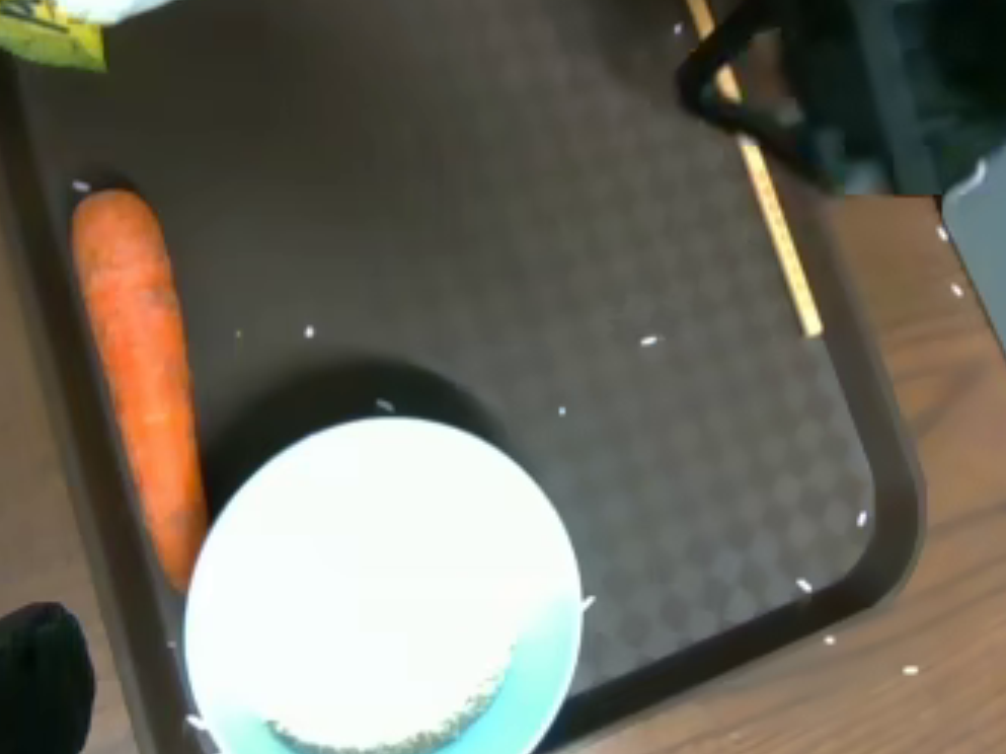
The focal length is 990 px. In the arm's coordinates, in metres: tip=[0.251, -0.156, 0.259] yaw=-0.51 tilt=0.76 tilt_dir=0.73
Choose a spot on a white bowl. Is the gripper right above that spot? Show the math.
White bowl: at (387, 506)
Going straight down, the gripper lands at: (333, 582)
Offset right in the picture ~ 0.014 m
Offset up in the picture ~ 0.025 m
Picture right, in the arm's axes = (cos(yaw), sin(yaw)) = (cos(-0.51), sin(-0.51)) = (0.873, -0.488)
Picture up, in the arm's axes = (-sin(yaw), cos(yaw)) = (0.488, 0.873)
Move = offset right * picture right + offset up * picture up = 0.014 * (0.873, -0.488) + 0.025 * (0.488, 0.873) = (0.024, 0.015) m
Target = tip + move = (0.251, -0.156) + (0.024, 0.015) = (0.275, -0.141) m
Length of the move = sqrt(0.024**2 + 0.015**2) = 0.028 m
Lined up (within 0.02 m)? 0.028 >= 0.02, so no
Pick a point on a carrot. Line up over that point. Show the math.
Carrot: at (123, 269)
Going straight down, the gripper lands at: (333, 582)
Offset right in the picture ~ -0.074 m
Offset up in the picture ~ 0.098 m
Picture right, in the arm's axes = (cos(yaw), sin(yaw)) = (cos(-0.51), sin(-0.51)) = (0.873, -0.488)
Picture up, in the arm's axes = (-sin(yaw), cos(yaw)) = (0.488, 0.873)
Move = offset right * picture right + offset up * picture up = -0.074 * (0.873, -0.488) + 0.098 * (0.488, 0.873) = (-0.017, 0.122) m
Target = tip + move = (0.251, -0.156) + (-0.017, 0.122) = (0.234, -0.034) m
Length of the move = sqrt((-0.017)**2 + 0.122**2) = 0.123 m
Lined up before moving (within 0.02 m)? 0.123 >= 0.02, so no
